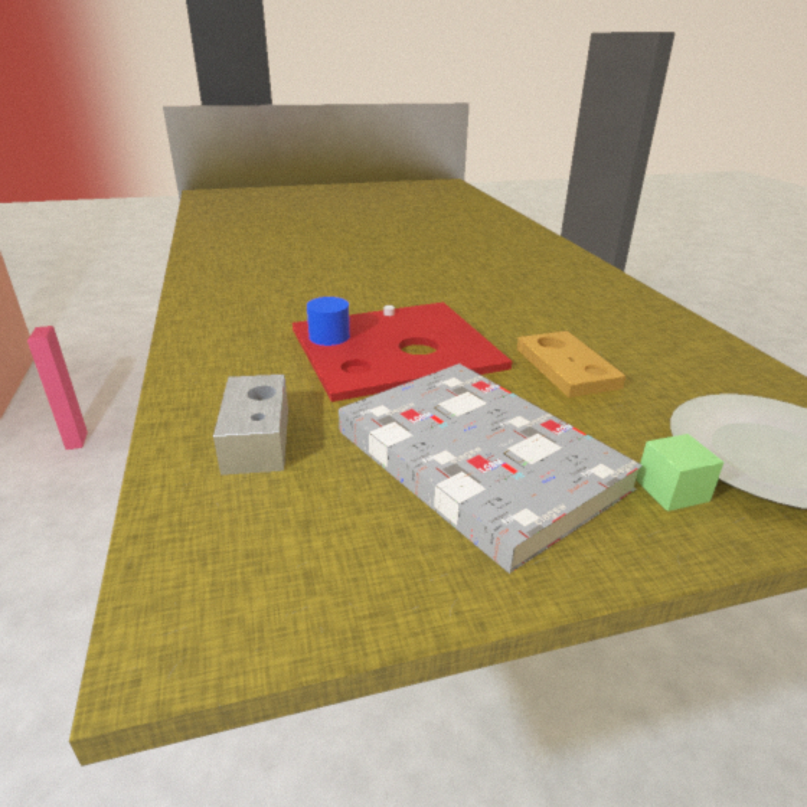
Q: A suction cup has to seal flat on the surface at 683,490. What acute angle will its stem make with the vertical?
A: 90 deg
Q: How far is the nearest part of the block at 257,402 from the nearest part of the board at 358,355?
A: 5 cm
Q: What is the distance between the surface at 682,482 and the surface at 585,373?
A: 21 cm
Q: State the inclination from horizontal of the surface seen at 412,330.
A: 1 deg
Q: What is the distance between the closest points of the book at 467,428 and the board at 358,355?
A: 1 cm
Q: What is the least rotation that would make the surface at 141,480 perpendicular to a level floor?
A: 90 deg
